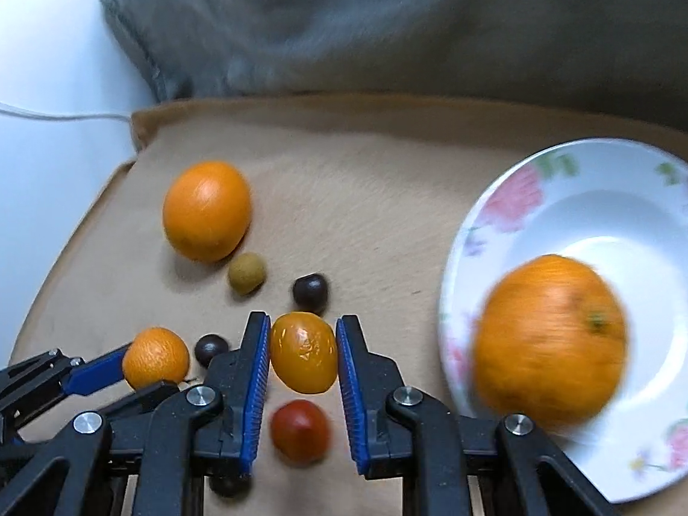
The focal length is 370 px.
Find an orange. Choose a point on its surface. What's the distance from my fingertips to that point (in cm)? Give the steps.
Where the fingertips would meet: pixel (301, 333), depth: about 12.9 cm
Orange: pixel (206, 208), depth: about 24.3 cm
Ahead = object depth - fingertip depth = 24.3 - 12.9 = 11.4 cm
Right of the fingertips: about -6.2 cm
Down from the fingertips: about -5.2 cm
Distance = sqrt(ahead^2 + right^2 + down^2) = sqrt(11.4^2 + (-6.2)^2 + (-5.2)^2) = 14.0 cm
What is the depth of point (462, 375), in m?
0.14
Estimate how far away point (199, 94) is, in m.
0.39
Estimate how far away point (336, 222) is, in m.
0.24
